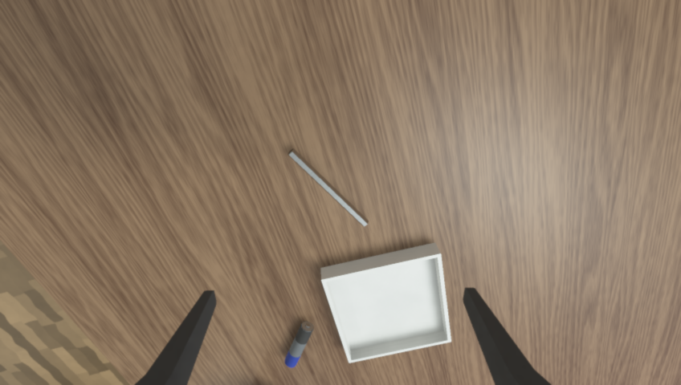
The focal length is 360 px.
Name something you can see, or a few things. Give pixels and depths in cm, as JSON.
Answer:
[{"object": "battery", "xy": [299, 344], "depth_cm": 28.7}, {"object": "tray", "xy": [389, 302], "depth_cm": 28.2}]

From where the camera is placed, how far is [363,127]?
217 millimetres

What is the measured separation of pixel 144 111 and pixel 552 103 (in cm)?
23.7

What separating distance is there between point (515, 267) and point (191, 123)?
0.815 ft

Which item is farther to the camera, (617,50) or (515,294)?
(515,294)

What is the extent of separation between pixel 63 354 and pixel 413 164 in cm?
143.2

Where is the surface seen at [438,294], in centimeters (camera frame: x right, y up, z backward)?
(7.5, -7.9, -28.1)

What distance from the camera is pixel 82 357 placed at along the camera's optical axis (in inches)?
46.49

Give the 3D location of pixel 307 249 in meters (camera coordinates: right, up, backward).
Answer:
(-0.023, -0.040, -0.256)

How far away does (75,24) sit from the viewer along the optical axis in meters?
0.182

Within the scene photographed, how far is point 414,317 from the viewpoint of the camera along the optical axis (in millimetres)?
291

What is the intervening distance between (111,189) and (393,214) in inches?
7.09

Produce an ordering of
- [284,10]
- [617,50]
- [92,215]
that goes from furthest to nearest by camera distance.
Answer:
1. [92,215]
2. [617,50]
3. [284,10]

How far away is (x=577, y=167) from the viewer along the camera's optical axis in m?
0.240

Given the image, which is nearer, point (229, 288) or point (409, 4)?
point (409, 4)

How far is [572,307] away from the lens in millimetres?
302

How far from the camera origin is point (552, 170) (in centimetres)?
23.9

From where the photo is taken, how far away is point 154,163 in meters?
0.219
